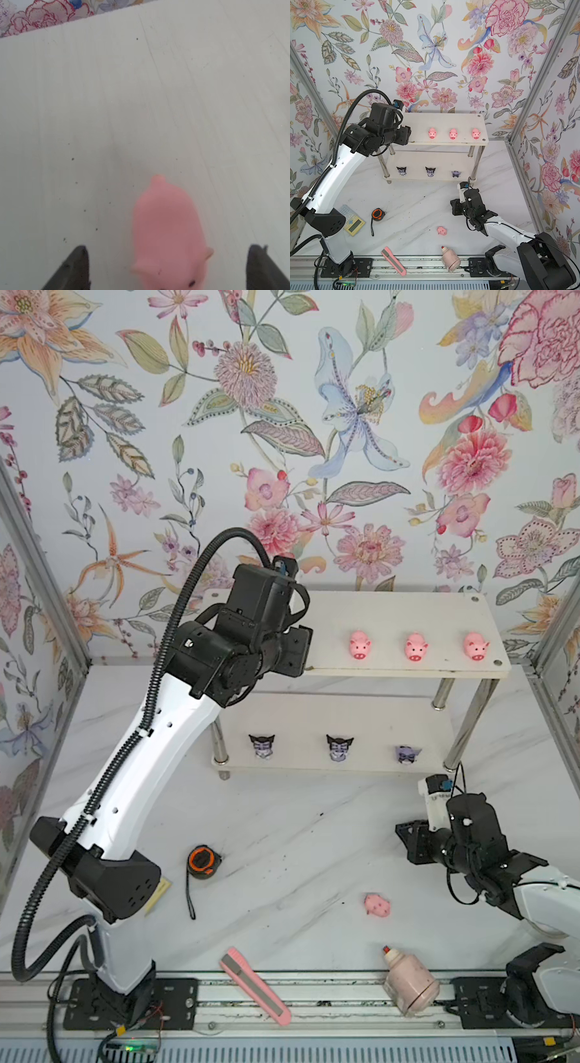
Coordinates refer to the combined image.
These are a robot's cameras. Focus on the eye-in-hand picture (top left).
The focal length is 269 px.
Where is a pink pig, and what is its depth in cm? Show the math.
Location: (166, 219)
Opposite edges: (132, 242), (206, 244)
Size in the image = sqrt((206 - 132)^2 + (244 - 242)^2) = 74 px
Real size ≈ 3.0 cm
Depth = focal length * real size / size in the image = 269 * 3.0 / 74 = 10.9 cm
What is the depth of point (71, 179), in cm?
14.7
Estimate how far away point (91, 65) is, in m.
0.18
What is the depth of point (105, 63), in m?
0.18
